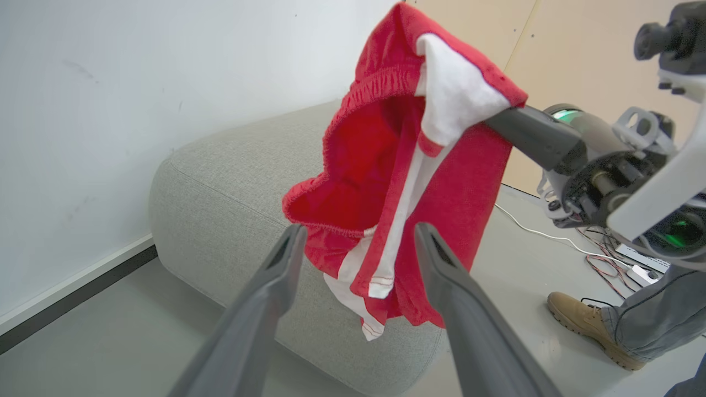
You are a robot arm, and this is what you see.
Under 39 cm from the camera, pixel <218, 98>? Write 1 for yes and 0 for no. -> 0
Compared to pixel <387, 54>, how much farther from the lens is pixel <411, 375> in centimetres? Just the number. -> 25.6
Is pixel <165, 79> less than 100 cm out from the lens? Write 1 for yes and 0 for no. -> 1
